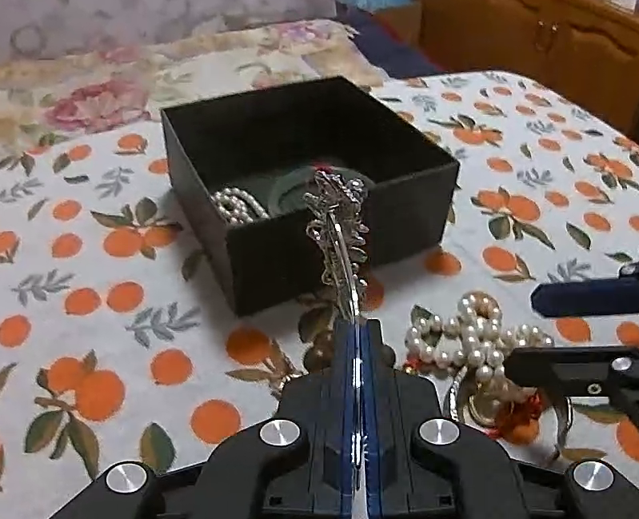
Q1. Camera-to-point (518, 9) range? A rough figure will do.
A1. Maybe 143 centimetres.

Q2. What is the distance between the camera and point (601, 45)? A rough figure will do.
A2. It's about 120 centimetres away.

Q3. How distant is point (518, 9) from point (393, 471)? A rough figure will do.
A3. About 175 centimetres.

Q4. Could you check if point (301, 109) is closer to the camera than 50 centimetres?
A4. yes

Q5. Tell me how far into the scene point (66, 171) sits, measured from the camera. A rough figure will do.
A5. Close to 33 centimetres.

